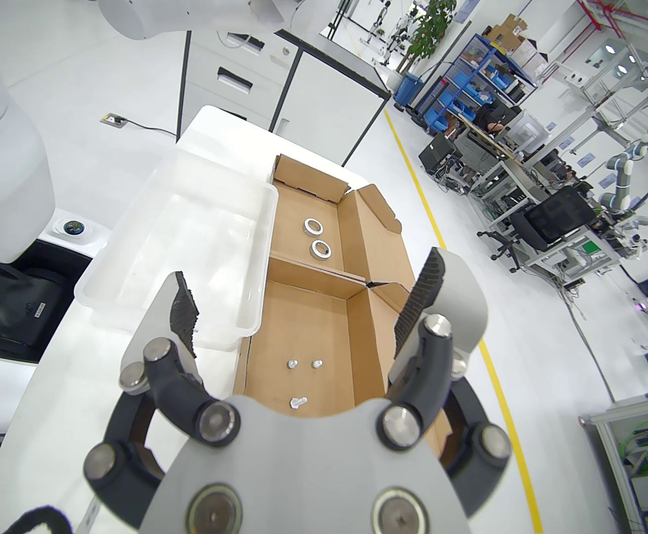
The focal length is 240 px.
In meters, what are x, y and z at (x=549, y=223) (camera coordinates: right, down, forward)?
(2.823, -0.410, 2.714)

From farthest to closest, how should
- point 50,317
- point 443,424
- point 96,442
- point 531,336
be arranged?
1. point 531,336
2. point 50,317
3. point 443,424
4. point 96,442

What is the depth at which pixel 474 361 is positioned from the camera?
1.736 m

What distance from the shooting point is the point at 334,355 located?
43.4 centimetres

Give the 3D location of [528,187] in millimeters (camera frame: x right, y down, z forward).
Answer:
(2946, -959, 3132)

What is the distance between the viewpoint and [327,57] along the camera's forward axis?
0.837 meters

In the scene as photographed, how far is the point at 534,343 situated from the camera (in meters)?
2.220

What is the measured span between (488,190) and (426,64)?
3261mm

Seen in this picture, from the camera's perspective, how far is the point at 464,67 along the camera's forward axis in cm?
451.8

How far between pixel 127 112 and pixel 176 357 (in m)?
2.043

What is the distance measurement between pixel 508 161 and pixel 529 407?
3.464 metres

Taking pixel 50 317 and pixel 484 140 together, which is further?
pixel 484 140

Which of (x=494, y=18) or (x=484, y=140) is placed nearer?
(x=484, y=140)

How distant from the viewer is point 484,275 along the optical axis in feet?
8.400

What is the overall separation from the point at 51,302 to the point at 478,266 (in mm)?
3202

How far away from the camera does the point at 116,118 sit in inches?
55.16

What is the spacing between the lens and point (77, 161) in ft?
3.755

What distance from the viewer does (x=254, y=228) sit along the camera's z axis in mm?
511

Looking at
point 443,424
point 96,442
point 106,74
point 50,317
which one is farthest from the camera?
point 106,74

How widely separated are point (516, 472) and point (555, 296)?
2874 mm

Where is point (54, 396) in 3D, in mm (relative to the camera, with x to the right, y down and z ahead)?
(-287, 155, 252)

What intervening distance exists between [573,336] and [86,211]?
182.46 inches

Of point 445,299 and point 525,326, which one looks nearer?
point 445,299
